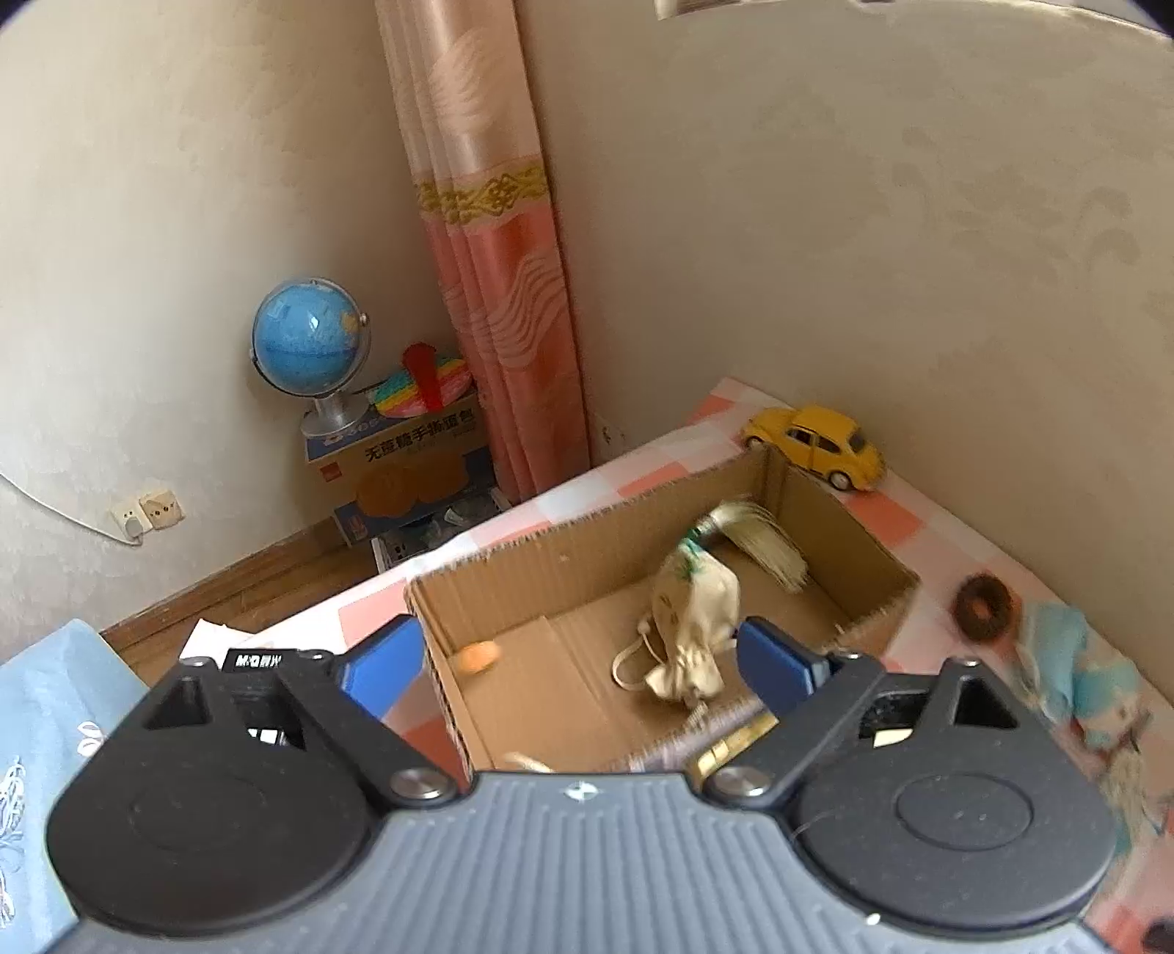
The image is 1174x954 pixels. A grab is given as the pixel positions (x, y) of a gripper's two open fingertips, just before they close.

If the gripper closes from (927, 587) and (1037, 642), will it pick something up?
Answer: No

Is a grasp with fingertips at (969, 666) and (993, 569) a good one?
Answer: Yes

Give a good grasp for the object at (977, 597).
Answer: [[972, 660], [981, 570]]

